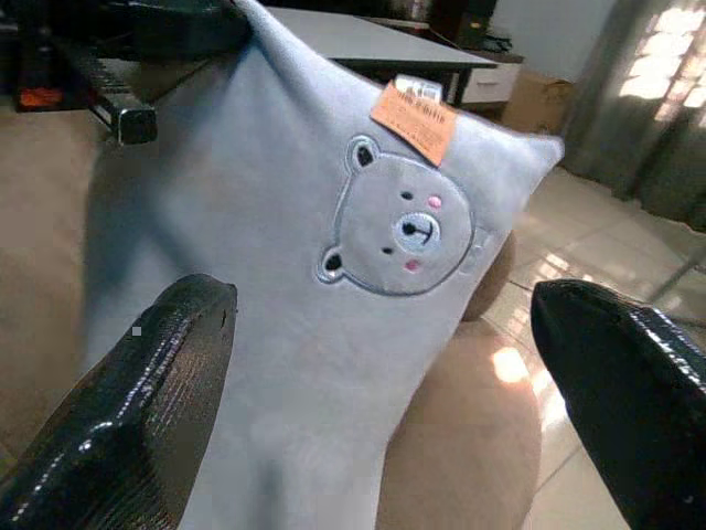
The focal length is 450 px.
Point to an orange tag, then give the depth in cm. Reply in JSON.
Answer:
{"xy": [414, 108], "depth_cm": 22.7}

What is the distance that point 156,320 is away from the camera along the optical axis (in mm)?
73

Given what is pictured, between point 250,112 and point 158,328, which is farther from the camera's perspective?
point 250,112

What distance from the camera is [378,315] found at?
0.788ft

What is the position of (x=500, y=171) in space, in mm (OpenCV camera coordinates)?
(79, -48, 236)

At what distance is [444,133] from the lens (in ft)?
0.746

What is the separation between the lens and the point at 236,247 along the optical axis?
0.240 metres

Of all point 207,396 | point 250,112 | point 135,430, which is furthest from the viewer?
point 250,112

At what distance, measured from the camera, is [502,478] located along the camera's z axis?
0.535m

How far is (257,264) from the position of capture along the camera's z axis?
0.787 ft

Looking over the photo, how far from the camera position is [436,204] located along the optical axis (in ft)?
0.740

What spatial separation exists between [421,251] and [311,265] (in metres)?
0.058

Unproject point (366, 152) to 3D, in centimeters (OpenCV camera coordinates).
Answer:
(0.8, -5.4, 22.1)

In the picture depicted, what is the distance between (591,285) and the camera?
0.091m

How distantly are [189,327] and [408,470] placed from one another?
0.502m

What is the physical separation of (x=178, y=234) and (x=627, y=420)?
0.225 m

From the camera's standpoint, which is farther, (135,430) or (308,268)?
(308,268)

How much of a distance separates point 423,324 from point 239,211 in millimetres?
116
